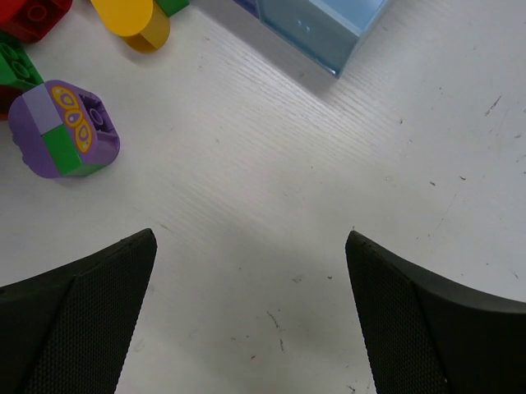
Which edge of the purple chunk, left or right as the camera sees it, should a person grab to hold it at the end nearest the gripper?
right
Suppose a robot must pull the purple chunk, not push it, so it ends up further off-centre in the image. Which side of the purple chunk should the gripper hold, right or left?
left
